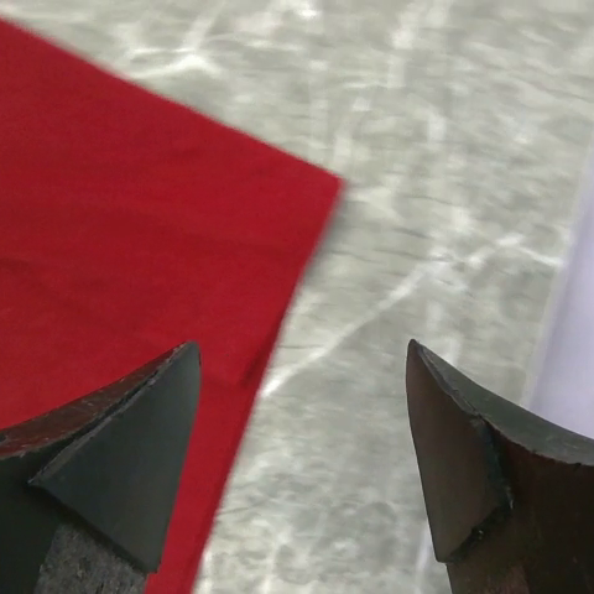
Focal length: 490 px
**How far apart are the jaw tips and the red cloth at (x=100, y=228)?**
Something like 14.1 centimetres.

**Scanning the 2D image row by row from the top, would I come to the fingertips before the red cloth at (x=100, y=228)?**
No.

